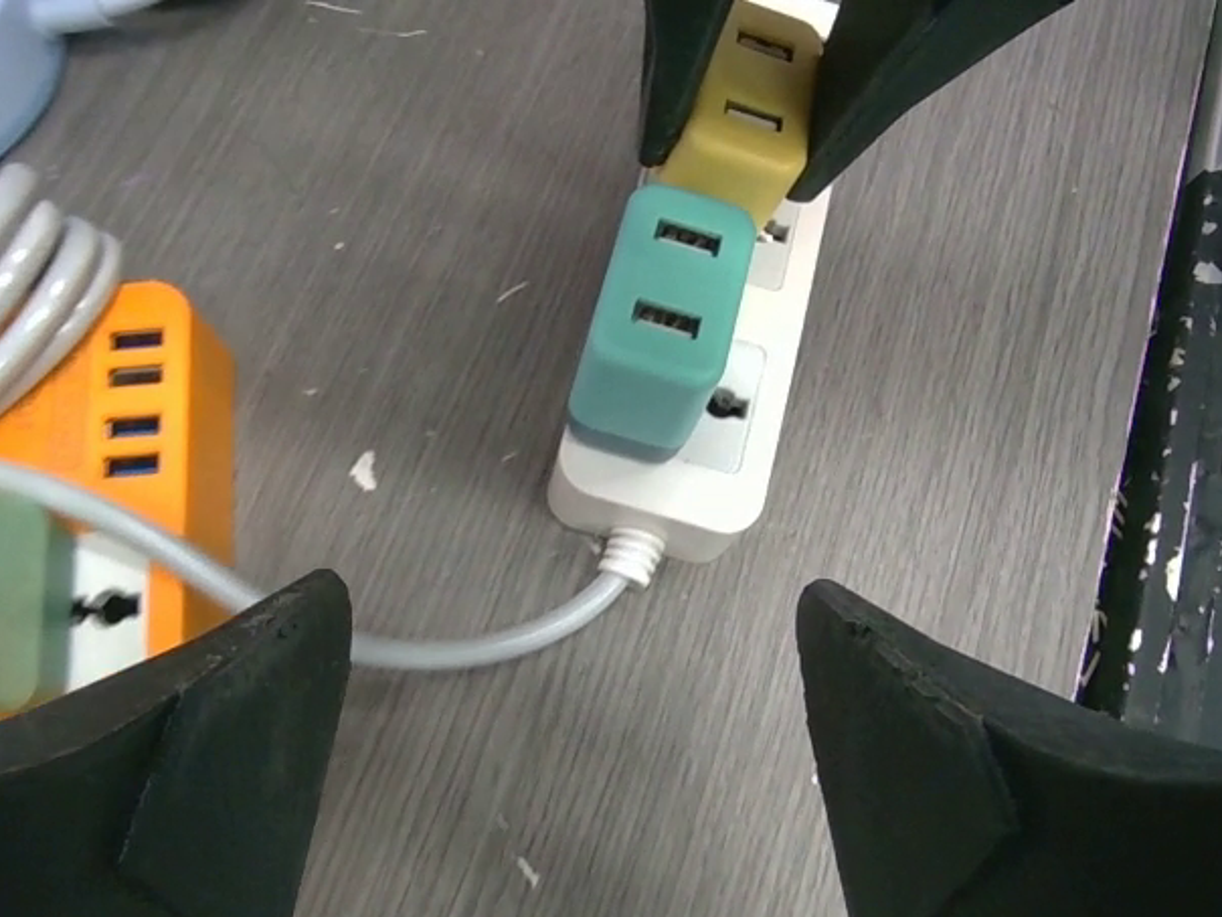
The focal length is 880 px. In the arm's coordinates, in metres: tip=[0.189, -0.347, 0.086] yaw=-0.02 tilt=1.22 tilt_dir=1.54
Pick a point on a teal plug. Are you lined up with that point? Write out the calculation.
Teal plug: at (660, 335)
Spot straight below the gripper: (566, 662)
Offset right in the picture ≈ 0.016 m
Offset up in the picture ≈ 0.046 m
Picture right, in the arm's axes = (cos(yaw), sin(yaw)) = (cos(-0.02), sin(-0.02)) = (1.000, -0.020)
Picture up, in the arm's axes = (-sin(yaw), cos(yaw)) = (0.020, 1.000)
Move = offset right × picture right + offset up × picture up = 0.016 × (1.000, -0.020) + 0.046 × (0.020, 1.000) = (0.017, 0.046) m
New position = tip + move = (0.189, -0.347) + (0.017, 0.046) = (0.206, -0.301) m
Length of the move = √(0.017² + 0.046²) = 0.049 m
Lined up (within 0.02 m)? 0.049 ≥ 0.02, so no
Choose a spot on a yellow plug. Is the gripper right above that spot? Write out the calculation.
Yellow plug: at (739, 156)
Spot straight below the gripper: (566, 662)
Offset right in the picture ≈ 0.032 m
Offset up in the picture ≈ 0.084 m
Picture right, in the arm's axes = (cos(yaw), sin(yaw)) = (cos(-0.02), sin(-0.02)) = (1.000, -0.020)
Picture up, in the arm's axes = (-sin(yaw), cos(yaw)) = (0.020, 1.000)
Move = offset right × picture right + offset up × picture up = 0.032 × (1.000, -0.020) + 0.084 × (0.020, 1.000) = (0.034, 0.083) m
New position = tip + move = (0.189, -0.347) + (0.034, 0.083) = (0.223, -0.264) m
Length of the move = √(0.034² + 0.083²) = 0.090 m
Lined up (within 0.02 m)? 0.090 ≥ 0.02, so no
